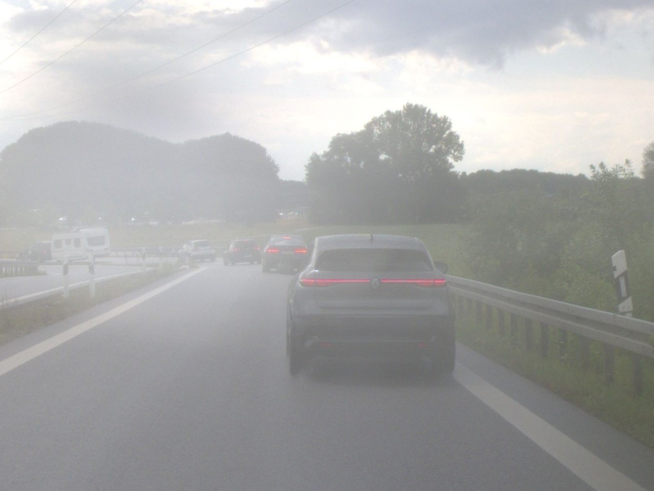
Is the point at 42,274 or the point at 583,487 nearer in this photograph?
the point at 583,487

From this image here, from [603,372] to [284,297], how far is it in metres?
3.72

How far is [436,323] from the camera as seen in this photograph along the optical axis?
663 inches

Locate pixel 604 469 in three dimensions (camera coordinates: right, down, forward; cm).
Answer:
(182, 147, 1123)

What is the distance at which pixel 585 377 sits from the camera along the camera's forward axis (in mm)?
17867

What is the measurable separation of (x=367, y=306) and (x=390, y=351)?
1.63ft

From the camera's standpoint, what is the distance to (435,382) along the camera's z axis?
16.8m

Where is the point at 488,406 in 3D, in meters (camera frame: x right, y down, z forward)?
(1.40, 1.39, 14.85)

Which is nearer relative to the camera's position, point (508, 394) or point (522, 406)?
point (522, 406)

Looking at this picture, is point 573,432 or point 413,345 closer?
point 573,432

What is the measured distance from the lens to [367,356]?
1683 cm

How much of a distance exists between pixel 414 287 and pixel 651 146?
2.82 meters

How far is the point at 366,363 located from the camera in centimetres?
1681

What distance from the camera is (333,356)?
1681 centimetres

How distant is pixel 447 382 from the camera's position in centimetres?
1681

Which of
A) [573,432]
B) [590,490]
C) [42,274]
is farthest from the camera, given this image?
[42,274]

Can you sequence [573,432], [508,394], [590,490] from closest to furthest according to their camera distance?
[590,490] → [573,432] → [508,394]

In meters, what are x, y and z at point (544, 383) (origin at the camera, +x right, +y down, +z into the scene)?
(2.23, 1.40, 17.49)

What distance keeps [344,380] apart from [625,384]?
280 cm

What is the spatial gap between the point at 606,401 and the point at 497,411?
1709mm

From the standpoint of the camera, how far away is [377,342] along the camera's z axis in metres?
16.8

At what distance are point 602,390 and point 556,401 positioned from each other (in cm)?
44

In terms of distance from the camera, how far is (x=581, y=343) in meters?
19.4
